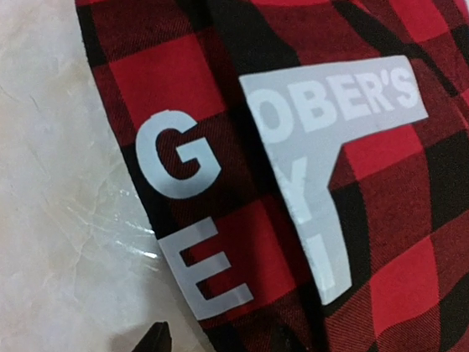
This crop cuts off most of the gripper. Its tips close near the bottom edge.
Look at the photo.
<question>Is the plaid cloth located at (407, 332) to the gripper's left or to its right?</question>
<answer>right</answer>
<question>Guess how far the plaid cloth located at (407, 332) is from the lens.</question>
<answer>around 96 mm</answer>
<question>camera view, up or down, to get the fingers pointed at the plaid cloth located at (407, 332)</question>
<answer>down</answer>
